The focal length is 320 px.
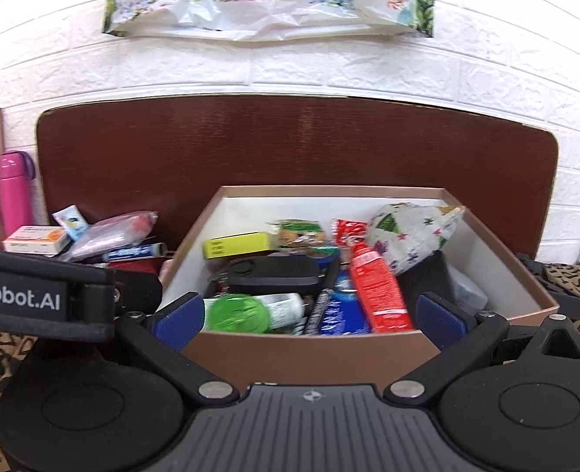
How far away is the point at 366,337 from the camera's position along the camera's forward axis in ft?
0.594

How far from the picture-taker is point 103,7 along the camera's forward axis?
13.54 inches

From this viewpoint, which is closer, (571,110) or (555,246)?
(571,110)

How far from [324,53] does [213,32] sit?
0.153m

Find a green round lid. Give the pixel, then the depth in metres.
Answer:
(238, 313), 0.222 metres

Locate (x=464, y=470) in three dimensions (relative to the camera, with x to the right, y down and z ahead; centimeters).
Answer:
(2.5, 3.6, 3.4)

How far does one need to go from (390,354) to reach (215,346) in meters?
0.107

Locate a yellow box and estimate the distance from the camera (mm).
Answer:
(238, 246), 336 mm

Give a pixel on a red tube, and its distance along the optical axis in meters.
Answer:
(378, 287), 0.276 meters

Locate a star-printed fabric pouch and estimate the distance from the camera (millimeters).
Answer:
[412, 235], 298 millimeters

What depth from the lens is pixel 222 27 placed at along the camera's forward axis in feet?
1.183

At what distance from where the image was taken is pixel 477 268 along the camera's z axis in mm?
311

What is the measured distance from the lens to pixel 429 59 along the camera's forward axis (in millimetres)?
383

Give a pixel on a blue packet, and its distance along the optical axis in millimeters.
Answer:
[343,313], 267 millimeters

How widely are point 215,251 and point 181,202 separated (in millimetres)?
146

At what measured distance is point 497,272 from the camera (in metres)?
0.271

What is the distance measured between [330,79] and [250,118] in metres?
0.121

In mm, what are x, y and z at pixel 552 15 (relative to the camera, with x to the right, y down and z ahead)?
(452, -379, 326)

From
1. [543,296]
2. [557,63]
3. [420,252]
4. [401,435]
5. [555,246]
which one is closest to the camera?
[401,435]

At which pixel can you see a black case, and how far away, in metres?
(273, 274), 0.292 metres

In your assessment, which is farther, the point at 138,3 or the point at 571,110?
the point at 571,110

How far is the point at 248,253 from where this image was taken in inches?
13.52

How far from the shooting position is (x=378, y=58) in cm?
38.6
